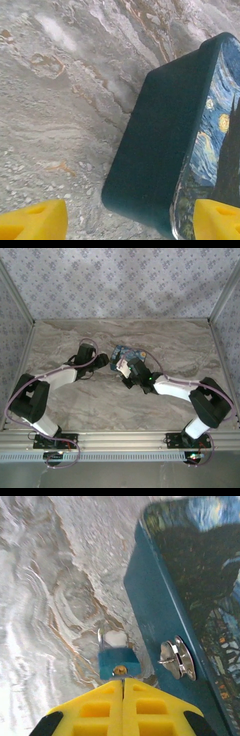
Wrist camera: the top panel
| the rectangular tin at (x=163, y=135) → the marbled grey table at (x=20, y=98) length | 3.6 inches. |
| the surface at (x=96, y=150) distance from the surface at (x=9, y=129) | 2.3 inches. |
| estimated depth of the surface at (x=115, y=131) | 7.2 inches. |
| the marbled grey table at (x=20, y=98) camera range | 5.9 inches. |
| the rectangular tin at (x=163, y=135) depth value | 5.4 inches. |
